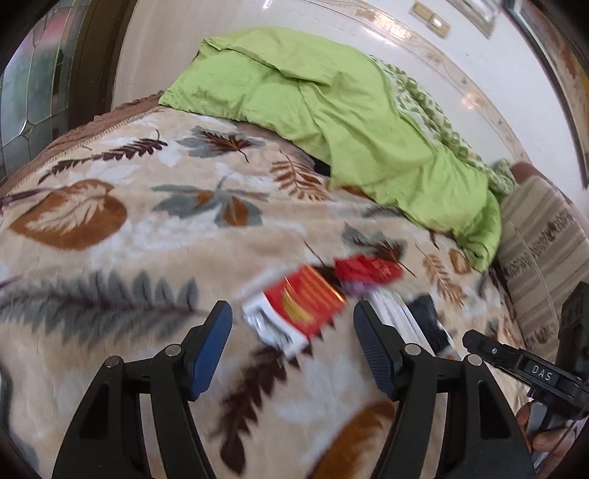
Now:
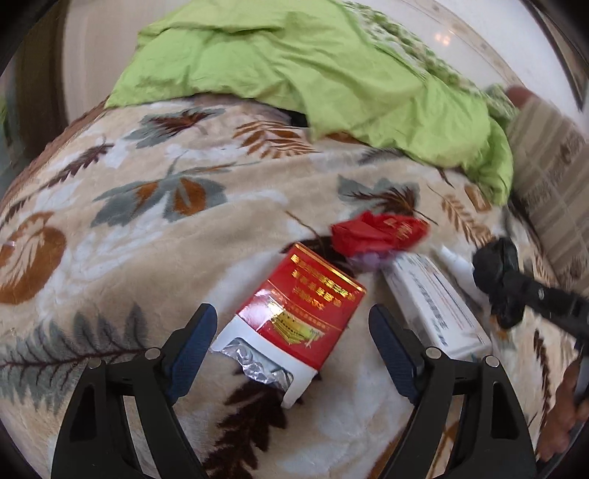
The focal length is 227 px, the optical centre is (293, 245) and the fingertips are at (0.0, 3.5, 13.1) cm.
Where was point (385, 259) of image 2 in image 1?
[368, 289]
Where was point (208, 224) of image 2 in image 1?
[253, 237]
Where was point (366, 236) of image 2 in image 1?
[358, 269]
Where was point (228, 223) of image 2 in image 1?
[266, 240]
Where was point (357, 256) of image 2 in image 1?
[349, 282]
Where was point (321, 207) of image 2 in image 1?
[329, 244]
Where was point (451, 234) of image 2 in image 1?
[425, 285]
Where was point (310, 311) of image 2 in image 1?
[309, 306]
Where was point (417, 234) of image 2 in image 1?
[394, 277]
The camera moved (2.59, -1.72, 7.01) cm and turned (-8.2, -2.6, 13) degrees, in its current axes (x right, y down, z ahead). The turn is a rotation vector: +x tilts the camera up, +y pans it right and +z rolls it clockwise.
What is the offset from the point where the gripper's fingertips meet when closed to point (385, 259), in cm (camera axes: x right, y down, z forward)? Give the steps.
Match in image 1: (368, 289)
Lens distortion: small
With the camera's turn undone = (368, 289) rotated by (8.2, 2.6, -13) degrees = (383, 238)
Disparity in y = 238 - 259 = -21 px
Pixels from centre = 238 - 245 = -7 px
Depth = (focal length * move down - pixels from centre * move ahead) / disparity = (227 * (-1.72) - (-7) * 7.01) / (-21) = (-390.44 - (-49.07)) / (-21) = -341.37 / (-21) = 16.3 cm
Right of the camera: about 7.0 cm
Down from the camera: about 1.1 cm
Offset = (right, down, depth) - fingertips = (7.0, 1.1, 16.3) - (0.0, 3.5, 13.1) = (7.0, -2.4, 3.2) cm
Between the fingers? no
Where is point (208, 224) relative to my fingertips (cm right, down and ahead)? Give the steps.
Match in image 1: (253, 237)
Lens distortion: small
With the camera's turn undone = (253, 237) rotated by (8.2, 2.6, -13) degrees = (259, 213)
Disparity in x = 259 - 208 = 51 px
Pixels from centre = 259 - 293 = -34 px
Depth = (focal length * move right - pixels from centre * move ahead) / disparity = (227 * 2.59 - (-34) * 7.01) / 51 = (587.93 - (-238.34)) / 51 = 826.27 / 51 = 16.2 cm
Right of the camera: about -6.4 cm
Down from the camera: about -1.6 cm
Offset = (right, down, depth) - fingertips = (-6.4, -1.6, 16.2) - (0.0, 3.5, 13.1) = (-6.4, -5.1, 3.1) cm
Between the fingers? no
